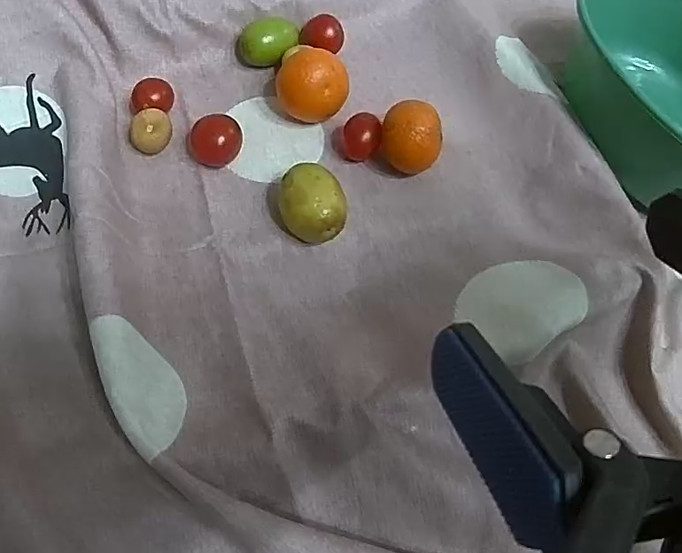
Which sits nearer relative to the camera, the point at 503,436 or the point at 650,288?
the point at 503,436

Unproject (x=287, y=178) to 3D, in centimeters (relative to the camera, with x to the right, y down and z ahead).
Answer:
(-2.7, -5.1, 27.6)

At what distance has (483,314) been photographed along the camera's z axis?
0.853 ft

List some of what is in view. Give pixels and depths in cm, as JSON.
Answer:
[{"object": "larger orange", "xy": [312, 83], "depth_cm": 30.2}, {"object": "pink spotted cloth", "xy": [213, 393], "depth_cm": 22.5}, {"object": "red tomato", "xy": [321, 32], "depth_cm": 34.7}, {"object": "small tan fruit", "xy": [151, 132], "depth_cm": 29.2}]

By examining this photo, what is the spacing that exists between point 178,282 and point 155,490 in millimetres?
105

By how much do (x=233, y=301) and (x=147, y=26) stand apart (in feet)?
0.654

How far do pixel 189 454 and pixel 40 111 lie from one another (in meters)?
0.220

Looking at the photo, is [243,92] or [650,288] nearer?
[650,288]

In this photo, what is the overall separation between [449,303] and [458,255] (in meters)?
0.031

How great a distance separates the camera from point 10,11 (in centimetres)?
25.7

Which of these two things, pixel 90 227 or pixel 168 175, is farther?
pixel 168 175

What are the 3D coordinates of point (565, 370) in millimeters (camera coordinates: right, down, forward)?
(116, 51, 260)

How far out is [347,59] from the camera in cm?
36.1

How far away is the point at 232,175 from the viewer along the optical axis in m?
0.306

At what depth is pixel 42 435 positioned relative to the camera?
0.214m

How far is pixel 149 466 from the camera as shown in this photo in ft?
0.714

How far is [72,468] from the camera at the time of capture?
21.0 centimetres

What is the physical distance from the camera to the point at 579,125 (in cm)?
31.6
